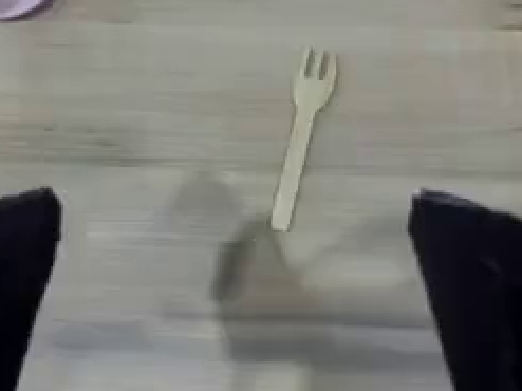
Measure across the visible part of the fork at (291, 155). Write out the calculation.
Actual size ≈ 11.1 cm
Edge pixels: (268, 227), (324, 52)
Size in the image = √((324 - 268)² + (227 - 52)²) = 184 px
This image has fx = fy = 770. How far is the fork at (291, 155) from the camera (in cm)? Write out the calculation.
Distance = focal length × actual size / size in the image = 770 × 11.1 / 184 = 46.5 cm
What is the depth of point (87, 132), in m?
0.477
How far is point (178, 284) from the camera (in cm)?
46.1
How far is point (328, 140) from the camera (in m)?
0.464
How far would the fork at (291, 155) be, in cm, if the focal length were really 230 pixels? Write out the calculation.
Distance = focal length × actual size / size in the image = 230 × 11.1 / 184 = 13.9 cm
